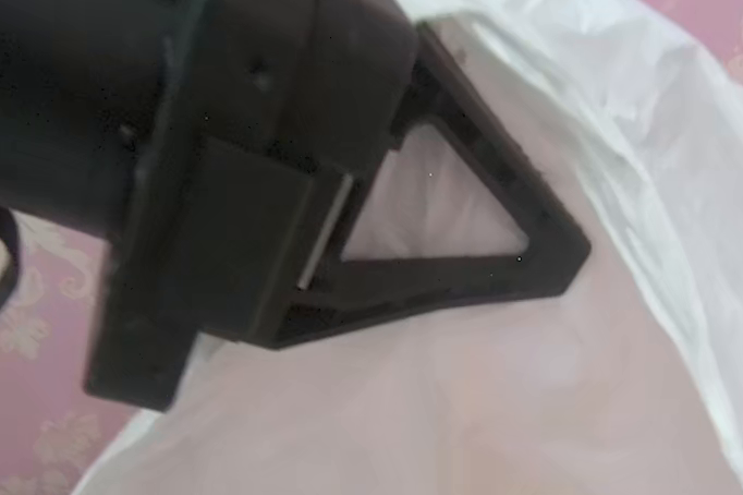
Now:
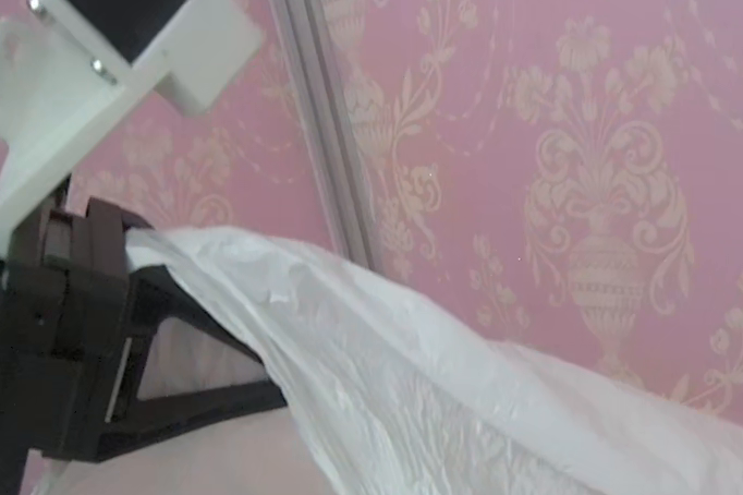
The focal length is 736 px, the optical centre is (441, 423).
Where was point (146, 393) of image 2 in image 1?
[352, 250]
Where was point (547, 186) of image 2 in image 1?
out of view
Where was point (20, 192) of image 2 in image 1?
out of view
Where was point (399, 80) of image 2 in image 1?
out of view
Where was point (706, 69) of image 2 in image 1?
out of view
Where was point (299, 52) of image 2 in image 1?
out of view
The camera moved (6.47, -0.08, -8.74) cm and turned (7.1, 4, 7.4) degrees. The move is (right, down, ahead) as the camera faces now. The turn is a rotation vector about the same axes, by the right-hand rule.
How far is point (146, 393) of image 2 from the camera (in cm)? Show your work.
Same point in image 1: (352, 250)
Lens distortion: small, but non-square pixels can throw off triangulation
Estimated depth ≈ 25.3 cm
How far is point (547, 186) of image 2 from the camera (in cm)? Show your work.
Same point in image 1: out of view, so can't triangulate
Estimated depth ≈ 68.7 cm
